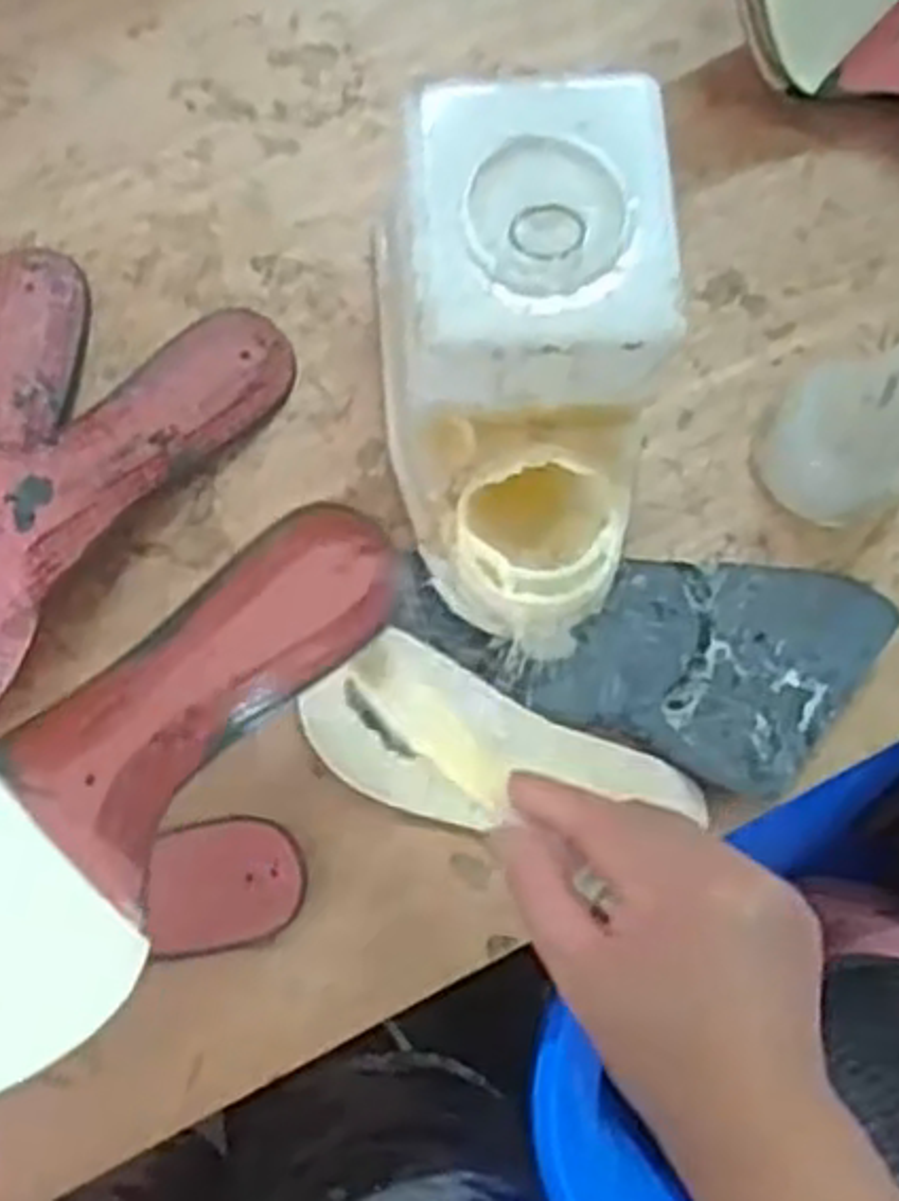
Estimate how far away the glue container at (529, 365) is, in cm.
56.1
